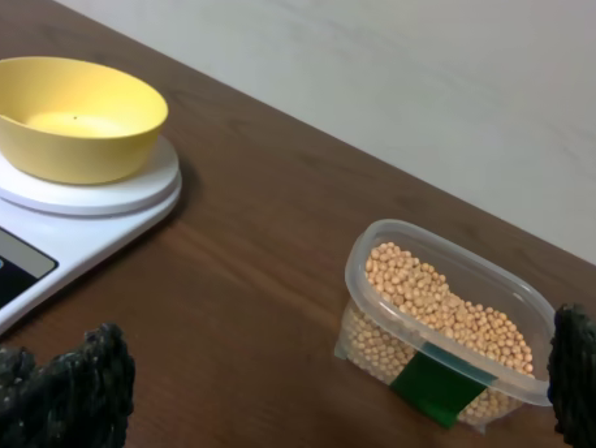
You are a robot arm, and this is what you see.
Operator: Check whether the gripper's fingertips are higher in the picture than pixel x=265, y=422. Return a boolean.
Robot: true
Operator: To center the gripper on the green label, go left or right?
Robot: right
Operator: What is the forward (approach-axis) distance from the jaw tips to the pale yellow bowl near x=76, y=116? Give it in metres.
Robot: about 0.268 m
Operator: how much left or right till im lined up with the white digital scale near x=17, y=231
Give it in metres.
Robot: left: 0.197 m
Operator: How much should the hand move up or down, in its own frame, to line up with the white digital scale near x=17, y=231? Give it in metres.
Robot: down: 0.049 m
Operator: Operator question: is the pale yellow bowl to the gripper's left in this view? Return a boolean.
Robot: true
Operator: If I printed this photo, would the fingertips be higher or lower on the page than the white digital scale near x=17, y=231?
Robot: lower
